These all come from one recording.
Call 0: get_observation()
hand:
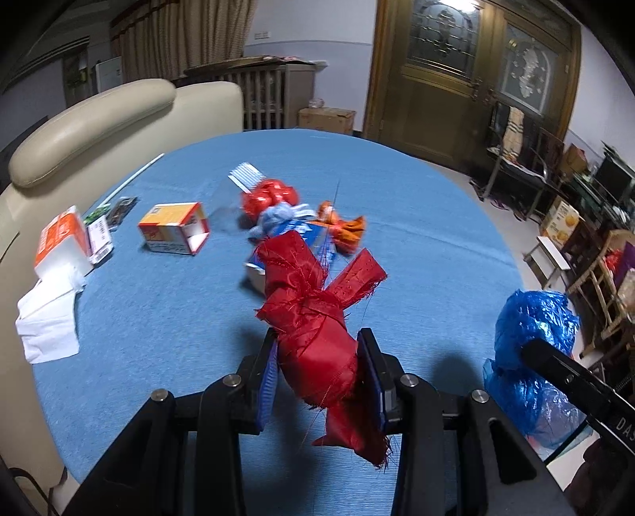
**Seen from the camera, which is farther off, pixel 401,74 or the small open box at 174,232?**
pixel 401,74

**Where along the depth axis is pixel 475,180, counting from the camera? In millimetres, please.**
2025

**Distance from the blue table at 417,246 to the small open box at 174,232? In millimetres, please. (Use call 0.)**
306

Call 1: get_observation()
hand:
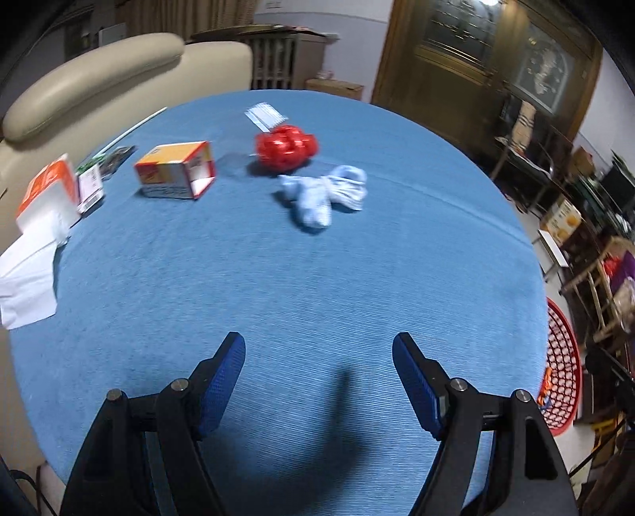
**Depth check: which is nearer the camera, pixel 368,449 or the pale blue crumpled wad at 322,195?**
pixel 368,449

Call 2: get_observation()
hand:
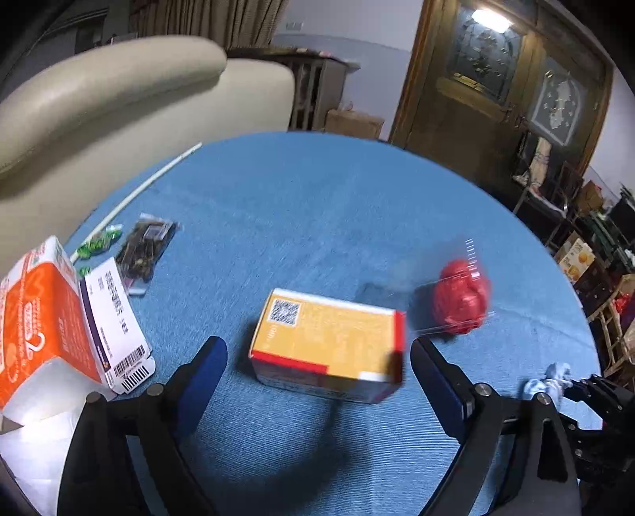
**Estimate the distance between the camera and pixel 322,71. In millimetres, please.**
1317

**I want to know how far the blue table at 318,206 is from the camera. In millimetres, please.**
281

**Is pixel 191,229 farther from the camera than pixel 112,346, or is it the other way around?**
pixel 191,229

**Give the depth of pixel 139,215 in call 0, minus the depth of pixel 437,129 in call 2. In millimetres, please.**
-1537

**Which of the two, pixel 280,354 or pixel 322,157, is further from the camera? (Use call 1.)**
pixel 322,157

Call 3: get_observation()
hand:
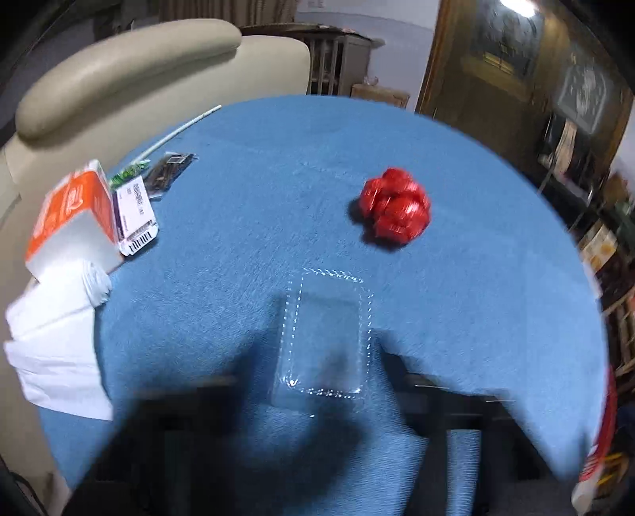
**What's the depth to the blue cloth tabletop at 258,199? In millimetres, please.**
230

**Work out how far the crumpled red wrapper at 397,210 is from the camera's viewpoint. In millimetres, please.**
188

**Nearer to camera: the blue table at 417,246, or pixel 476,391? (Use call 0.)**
pixel 476,391

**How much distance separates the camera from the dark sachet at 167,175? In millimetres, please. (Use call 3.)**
241

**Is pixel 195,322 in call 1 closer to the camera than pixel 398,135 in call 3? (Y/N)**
Y.

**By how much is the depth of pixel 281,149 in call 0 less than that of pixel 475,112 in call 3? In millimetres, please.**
1072

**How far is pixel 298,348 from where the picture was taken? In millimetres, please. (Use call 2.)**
116

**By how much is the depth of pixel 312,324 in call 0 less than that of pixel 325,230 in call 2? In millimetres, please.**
151

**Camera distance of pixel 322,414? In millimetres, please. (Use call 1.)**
131

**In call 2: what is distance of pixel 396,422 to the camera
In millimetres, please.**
134

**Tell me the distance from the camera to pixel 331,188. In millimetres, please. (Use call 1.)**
222

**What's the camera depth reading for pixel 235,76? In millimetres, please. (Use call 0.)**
1507

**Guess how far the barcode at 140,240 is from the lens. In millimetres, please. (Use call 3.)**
174

